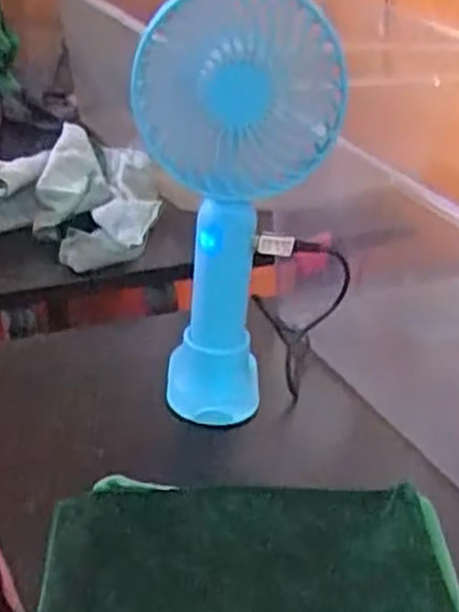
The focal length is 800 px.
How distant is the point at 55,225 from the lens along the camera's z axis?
63.2 centimetres

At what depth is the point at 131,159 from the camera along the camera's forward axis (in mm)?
694

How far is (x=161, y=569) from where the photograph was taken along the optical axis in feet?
1.124

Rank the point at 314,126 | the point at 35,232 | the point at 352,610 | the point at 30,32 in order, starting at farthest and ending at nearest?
the point at 30,32 → the point at 35,232 → the point at 314,126 → the point at 352,610

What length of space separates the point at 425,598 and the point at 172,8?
0.932 feet

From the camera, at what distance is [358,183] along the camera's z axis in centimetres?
67.0

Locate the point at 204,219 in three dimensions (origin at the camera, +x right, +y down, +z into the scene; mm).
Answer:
(-13, -44, 419)

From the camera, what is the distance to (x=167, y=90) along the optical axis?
0.419 meters

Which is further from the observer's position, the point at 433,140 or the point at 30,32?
the point at 30,32

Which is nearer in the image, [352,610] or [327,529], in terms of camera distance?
[352,610]

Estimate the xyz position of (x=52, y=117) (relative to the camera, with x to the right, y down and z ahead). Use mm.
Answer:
(-189, -200, 891)

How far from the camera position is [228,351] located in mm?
464

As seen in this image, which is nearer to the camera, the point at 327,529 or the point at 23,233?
the point at 327,529

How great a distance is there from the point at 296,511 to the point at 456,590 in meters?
0.084

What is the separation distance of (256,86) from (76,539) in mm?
235

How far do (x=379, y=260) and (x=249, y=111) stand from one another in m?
0.287

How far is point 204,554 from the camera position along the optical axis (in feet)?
1.158

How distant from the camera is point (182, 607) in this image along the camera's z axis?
0.325 meters

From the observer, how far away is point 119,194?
640 millimetres

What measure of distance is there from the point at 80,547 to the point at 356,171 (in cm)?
41.8

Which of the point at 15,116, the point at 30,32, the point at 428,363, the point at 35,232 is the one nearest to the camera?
the point at 428,363

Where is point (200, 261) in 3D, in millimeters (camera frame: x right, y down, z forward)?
(-16, -23, 439)

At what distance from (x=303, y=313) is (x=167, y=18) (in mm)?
230
